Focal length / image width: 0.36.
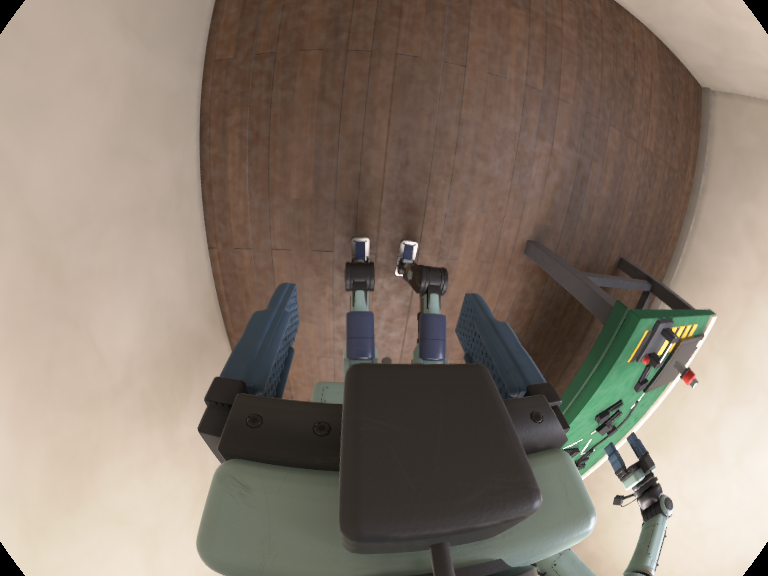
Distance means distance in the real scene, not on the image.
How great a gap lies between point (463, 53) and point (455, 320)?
1219 mm

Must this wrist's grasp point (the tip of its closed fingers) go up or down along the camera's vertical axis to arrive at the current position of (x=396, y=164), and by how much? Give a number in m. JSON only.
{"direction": "up", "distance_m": 0.481}

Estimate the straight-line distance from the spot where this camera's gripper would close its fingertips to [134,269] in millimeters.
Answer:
871

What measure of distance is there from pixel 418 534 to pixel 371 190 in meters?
1.081

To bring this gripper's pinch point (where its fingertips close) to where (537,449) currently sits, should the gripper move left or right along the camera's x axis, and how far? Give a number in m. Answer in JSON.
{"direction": "right", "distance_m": 0.043}

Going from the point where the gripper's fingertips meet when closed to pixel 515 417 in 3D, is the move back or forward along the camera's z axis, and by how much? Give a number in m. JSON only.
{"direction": "back", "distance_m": 0.090}

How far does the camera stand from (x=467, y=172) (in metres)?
1.009

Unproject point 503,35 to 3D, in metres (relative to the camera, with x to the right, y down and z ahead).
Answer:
(0.481, -1.016, 0.710)

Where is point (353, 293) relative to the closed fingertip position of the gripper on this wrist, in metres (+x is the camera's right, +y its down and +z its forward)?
(-0.077, 0.002, 0.554)

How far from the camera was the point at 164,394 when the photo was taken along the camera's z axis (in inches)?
28.50

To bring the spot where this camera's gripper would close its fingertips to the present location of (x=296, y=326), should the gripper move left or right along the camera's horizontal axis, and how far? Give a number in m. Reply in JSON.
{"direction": "left", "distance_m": 0.047}

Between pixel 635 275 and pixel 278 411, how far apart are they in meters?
1.817

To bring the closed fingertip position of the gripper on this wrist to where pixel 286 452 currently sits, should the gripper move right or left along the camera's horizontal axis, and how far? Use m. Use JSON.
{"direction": "left", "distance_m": 0.021}

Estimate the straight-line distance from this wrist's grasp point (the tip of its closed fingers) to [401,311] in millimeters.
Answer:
1159

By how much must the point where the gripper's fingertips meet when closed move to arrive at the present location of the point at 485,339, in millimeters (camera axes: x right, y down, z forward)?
(48, 12, -38)

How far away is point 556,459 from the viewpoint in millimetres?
53

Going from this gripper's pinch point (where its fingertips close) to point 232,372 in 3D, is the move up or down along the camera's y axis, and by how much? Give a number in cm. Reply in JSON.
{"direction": "down", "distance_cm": 1.7}

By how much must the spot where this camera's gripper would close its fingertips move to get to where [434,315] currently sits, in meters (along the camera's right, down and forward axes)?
(0.132, 0.059, 0.545)

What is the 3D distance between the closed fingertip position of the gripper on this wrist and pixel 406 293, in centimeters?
111.0

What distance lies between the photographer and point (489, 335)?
12.1 cm
